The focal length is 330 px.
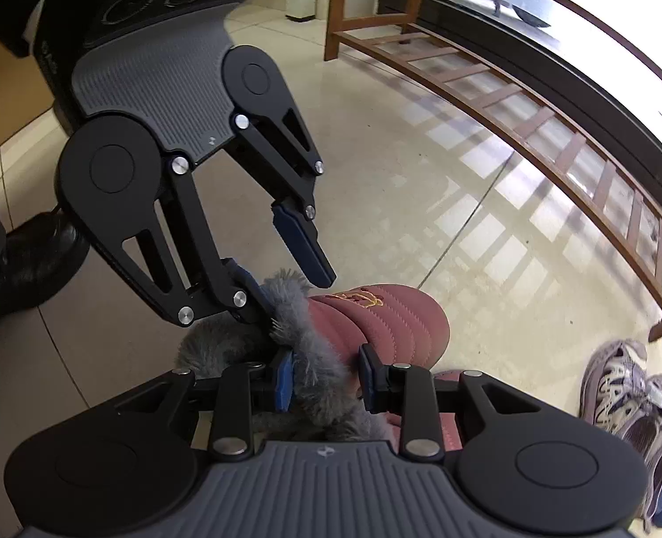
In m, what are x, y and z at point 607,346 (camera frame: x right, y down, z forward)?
(0.342, 0.093, 0.289)

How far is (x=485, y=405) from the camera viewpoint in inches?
2.65

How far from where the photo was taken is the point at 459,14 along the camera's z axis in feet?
1.687

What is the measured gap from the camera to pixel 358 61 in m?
0.506

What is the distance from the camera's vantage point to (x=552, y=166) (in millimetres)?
342

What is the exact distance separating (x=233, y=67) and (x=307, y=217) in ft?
0.306

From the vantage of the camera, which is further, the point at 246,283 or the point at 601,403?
the point at 601,403

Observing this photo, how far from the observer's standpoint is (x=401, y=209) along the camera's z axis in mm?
348

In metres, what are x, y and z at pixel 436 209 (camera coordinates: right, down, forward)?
(0.119, -0.068, 0.353)

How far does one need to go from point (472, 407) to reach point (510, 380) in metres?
0.251

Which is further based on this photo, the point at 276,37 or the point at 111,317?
the point at 276,37

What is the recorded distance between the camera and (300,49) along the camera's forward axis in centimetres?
51.8

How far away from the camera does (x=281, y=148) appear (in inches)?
6.97

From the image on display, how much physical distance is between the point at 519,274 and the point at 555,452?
0.326 meters

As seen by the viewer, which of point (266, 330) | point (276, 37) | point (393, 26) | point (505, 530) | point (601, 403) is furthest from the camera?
point (393, 26)

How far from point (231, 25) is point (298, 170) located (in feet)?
2.222

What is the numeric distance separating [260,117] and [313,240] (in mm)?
77

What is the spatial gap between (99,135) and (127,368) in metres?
0.223

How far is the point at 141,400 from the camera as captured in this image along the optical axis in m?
0.071

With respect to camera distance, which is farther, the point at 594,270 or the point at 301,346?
the point at 594,270

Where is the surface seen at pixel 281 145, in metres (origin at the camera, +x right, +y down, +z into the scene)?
(-0.028, -0.070, 0.175)

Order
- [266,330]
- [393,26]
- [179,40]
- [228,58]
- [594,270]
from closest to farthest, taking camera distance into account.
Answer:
[179,40], [228,58], [266,330], [594,270], [393,26]

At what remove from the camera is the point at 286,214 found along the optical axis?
18.0cm
